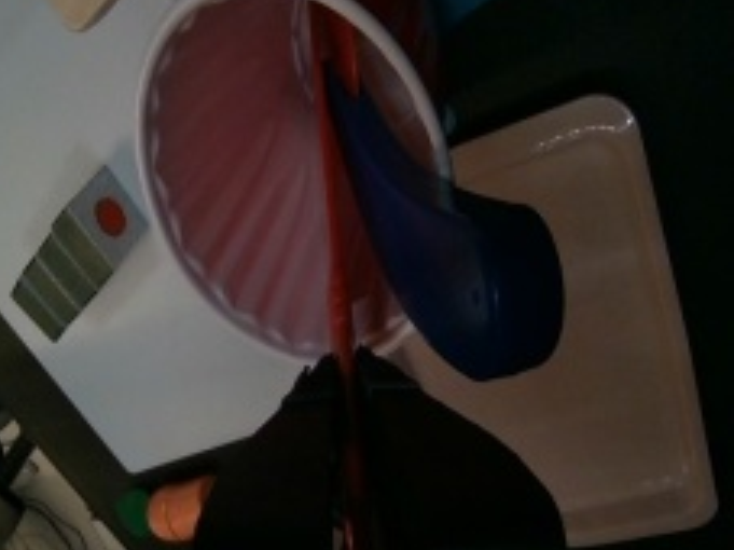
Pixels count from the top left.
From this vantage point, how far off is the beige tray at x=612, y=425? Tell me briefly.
About 11.7 inches.
